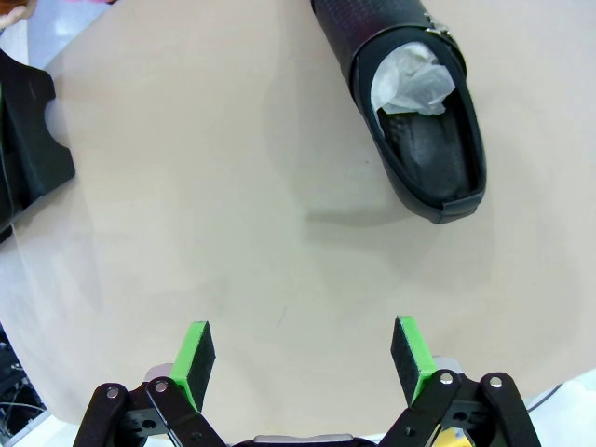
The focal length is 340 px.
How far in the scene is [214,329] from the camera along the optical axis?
1.187 feet

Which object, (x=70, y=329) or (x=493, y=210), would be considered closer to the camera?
(x=493, y=210)

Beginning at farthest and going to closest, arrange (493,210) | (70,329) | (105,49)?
(70,329) > (105,49) > (493,210)

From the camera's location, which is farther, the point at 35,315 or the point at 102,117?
the point at 35,315

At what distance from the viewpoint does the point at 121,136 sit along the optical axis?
13.21 inches

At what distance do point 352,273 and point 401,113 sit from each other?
15.7 cm

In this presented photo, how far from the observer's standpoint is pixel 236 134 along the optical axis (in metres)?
0.304

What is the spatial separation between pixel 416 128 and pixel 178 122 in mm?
232

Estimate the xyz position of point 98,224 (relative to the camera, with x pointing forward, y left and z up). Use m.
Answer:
(0.372, 0.250, 0.007)

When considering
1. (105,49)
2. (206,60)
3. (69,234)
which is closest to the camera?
(206,60)

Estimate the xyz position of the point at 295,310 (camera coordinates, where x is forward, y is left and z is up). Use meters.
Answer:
(0.332, 0.003, -0.080)

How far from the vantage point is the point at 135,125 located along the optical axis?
328mm

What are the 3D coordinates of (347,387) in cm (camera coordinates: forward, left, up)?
(34.0, -5.4, -17.1)

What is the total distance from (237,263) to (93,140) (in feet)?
0.767

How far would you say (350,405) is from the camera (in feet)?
1.130

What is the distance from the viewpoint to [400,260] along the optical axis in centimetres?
29.5

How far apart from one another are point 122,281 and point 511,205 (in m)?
0.436

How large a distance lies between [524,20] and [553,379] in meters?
0.377

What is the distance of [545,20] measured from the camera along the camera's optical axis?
20.7 cm

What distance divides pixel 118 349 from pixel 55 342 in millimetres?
181

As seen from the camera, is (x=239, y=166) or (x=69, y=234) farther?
(x=69, y=234)

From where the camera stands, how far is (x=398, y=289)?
302 millimetres

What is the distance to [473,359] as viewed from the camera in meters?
0.299
